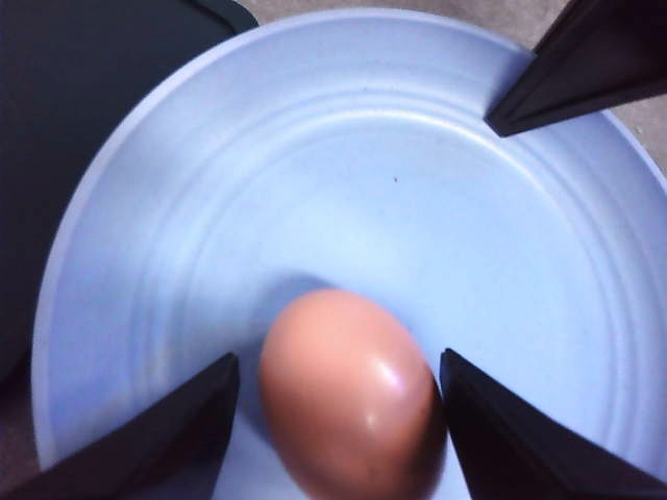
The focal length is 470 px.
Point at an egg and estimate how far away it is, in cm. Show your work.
Pixel: (352, 405)
Opposite edges: (261, 394), (439, 394)
Span in the image = 439 - 261 = 178 px
Physical span ~ 4.5 cm
Distance from the camera = focal length * physical span / span in the image = 470 * 4.5 / 178 = 11.9 cm
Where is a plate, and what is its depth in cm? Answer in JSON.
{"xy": [320, 151], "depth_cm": 17.5}
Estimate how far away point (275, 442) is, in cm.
11.9
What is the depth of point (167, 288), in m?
0.149
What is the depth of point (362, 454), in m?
0.106
